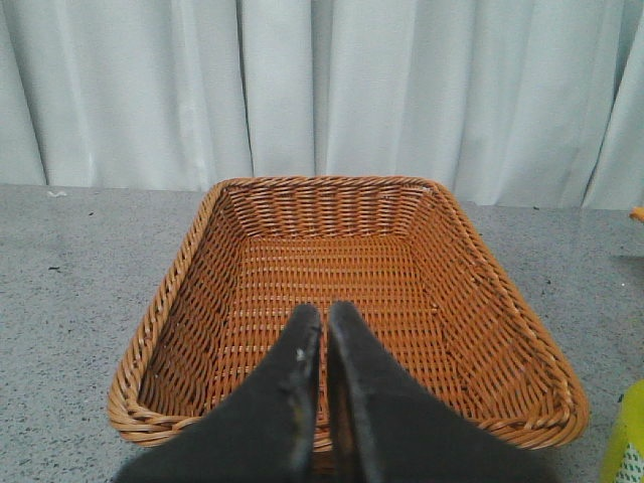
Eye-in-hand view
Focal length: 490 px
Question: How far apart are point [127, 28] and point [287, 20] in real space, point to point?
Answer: 18.5 cm

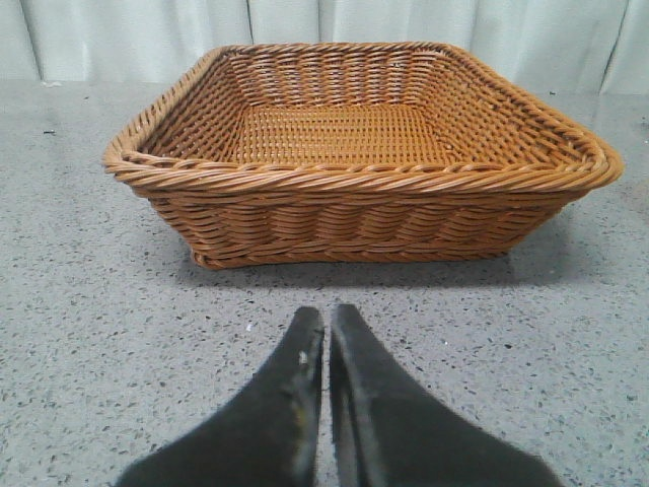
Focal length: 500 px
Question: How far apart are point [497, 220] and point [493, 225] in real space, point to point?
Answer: 0.4 cm

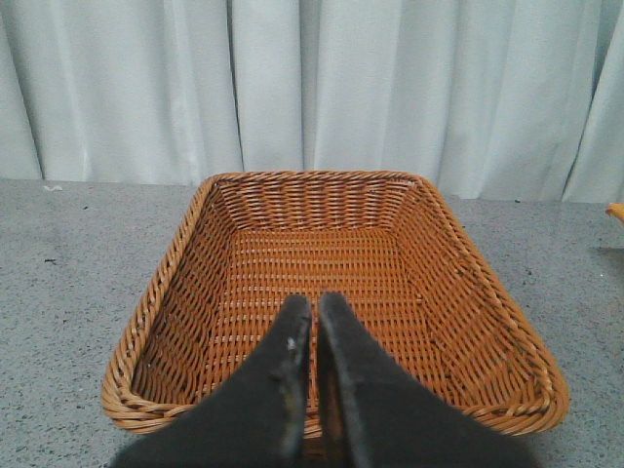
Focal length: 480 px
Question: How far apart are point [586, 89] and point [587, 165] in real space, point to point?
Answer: 9.9 cm

